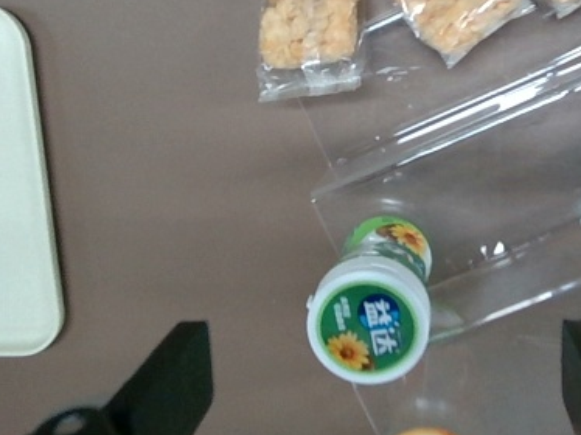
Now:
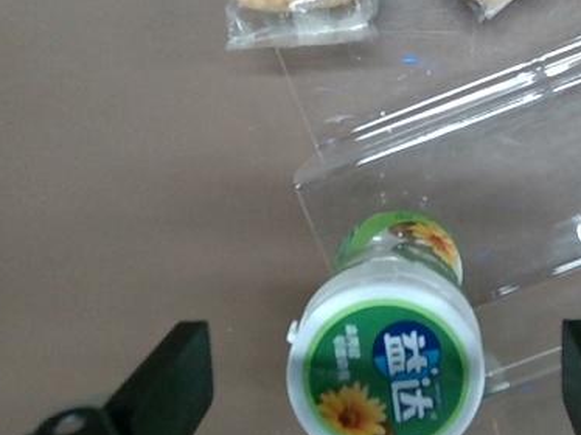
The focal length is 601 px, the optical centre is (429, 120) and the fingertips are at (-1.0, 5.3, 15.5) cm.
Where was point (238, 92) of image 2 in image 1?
[269, 123]
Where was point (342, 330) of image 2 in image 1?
[338, 300]
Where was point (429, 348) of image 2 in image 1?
[392, 310]
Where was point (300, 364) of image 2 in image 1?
[314, 321]
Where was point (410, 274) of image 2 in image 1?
[381, 264]
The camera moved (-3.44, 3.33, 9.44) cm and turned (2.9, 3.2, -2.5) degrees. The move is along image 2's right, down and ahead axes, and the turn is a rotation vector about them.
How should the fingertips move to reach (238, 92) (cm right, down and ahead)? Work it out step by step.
In image 1: (269, 123)
Lens distortion: small
With the camera's turn undone = (269, 123) rotated by (-2.9, -3.2, 2.5) degrees = (232, 146)
Shift in y = 146 − 92 = 54 px
Pixels from centre = 146 − 120 = 26 px
Depth = (focal length × move down − pixels from centre × move ahead) / shift = (601 × 3.33 − 26 × 9.44) / 54 = (2001.33 − 245.44) / 54 = 1755.89 / 54 = 32.5 cm
Right of the camera = (x − centre x) × depth / focal length = (238 − 429) × 32.5 / 601 = -10.3 cm
Down from the camera = (y − centre y) × depth / focal length = (92 − 120) × 32.5 / 601 = -1.5 cm
From the fingertips = (right, down, depth) − fingertips = (-10.3, -1.5, 32.5) − (-1.0, 5.3, 15.5) = (-9.3, -6.8, 17.0) cm
If I closed now, would that point be between the fingertips? no
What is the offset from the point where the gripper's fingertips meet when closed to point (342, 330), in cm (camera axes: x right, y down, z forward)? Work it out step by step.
In image 1: (338, 300)
Lens distortion: small
With the camera's turn undone = (338, 300) rotated by (-2.9, -3.2, 2.5) degrees = (293, 331)
Shift in x = 293 − 342 = -49 px
Pixels from centre = 293 − 429 = -136 px
Depth = (focal length × move right − pixels from centre × move ahead) / shift = (601 × (-3.44) − (-136) × 9.44) / (-49) = (-2067.44 − (-1283.84)) / (-49) = -783.6 / (-49) = 16.0 cm
Right of the camera = (x − centre x) × depth / focal length = (342 − 429) × 16.0 / 601 = -2.3 cm
Down from the camera = (y − centre y) × depth / focal length = (330 − 120) × 16.0 / 601 = 5.6 cm
From the fingertips = (right, down, depth) − fingertips = (-2.3, 5.6, 16.0) − (-1.0, 5.3, 15.5) = (-1.3, 0.3, 0.5) cm
If I closed now, would that point be between the fingertips? maybe
